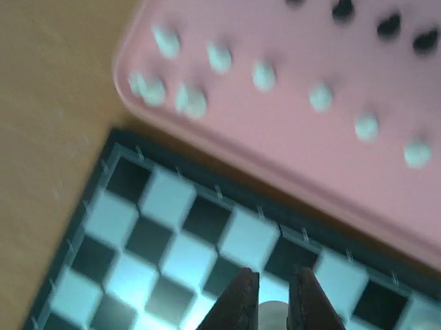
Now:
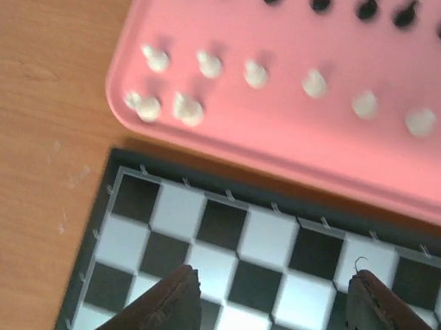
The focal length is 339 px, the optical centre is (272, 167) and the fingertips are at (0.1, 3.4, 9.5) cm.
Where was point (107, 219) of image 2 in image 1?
[99, 194]
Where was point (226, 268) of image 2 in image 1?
[205, 260]
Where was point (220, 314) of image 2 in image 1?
[193, 302]
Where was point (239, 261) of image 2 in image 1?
[218, 256]
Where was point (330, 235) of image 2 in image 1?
[307, 247]
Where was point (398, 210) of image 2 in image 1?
[378, 235]
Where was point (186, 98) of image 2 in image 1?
[192, 88]
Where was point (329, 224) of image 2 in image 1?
[308, 236]
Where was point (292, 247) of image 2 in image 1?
[270, 251]
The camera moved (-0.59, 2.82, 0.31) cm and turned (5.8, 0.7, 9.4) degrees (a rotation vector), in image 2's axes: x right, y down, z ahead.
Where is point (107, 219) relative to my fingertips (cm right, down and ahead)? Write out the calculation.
Match in image 1: (99, 194)
Lens distortion: small
With the camera's turn undone = (99, 194) rotated by (-5.8, -0.7, -9.4) degrees = (100, 258)
Disparity in y = 258 - 219 = 39 px
Pixels from centre = 258 - 167 = 91 px
Depth = (focal length * move down - pixels from centre * move ahead) / disparity = (339 * 2.82 - 91 * 0.31) / 39 = (955.98 - 28.21) / 39 = 927.77 / 39 = 23.8 cm
Right of the camera = (x - centre x) * depth / focal length = (107 - 272) * 23.8 / 339 = -11.6 cm
Down from the camera = (y - centre y) * depth / focal length = (219 - 167) * 23.8 / 339 = 3.7 cm
From the fingertips = (right, down, depth) - fingertips = (-11.6, 3.7, 23.8) - (0.1, 3.4, 9.5) = (-11.7, 0.3, 14.3) cm
Would the fingertips close on that exact spot? no
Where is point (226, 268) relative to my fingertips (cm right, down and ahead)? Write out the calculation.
Match in image 1: (205, 260)
Lens distortion: small
With the camera's turn undone = (205, 260) rotated by (-5.8, -0.7, -9.4) degrees = (218, 309)
Disparity in y = 309 - 268 = 41 px
Pixels from centre = 309 - 167 = 142 px
Depth = (focal length * move down - pixels from centre * move ahead) / disparity = (339 * 2.82 - 142 * 0.31) / 41 = (955.98 - 44.02) / 41 = 911.96 / 41 = 22.2 cm
Right of the camera = (x - centre x) * depth / focal length = (226 - 272) * 22.2 / 339 = -3.0 cm
Down from the camera = (y - centre y) * depth / focal length = (268 - 167) * 22.2 / 339 = 6.6 cm
From the fingertips = (right, down, depth) - fingertips = (-3.0, 6.6, 22.2) - (0.1, 3.4, 9.5) = (-3.1, 3.2, 12.7) cm
Would the fingertips close on that exact spot? no
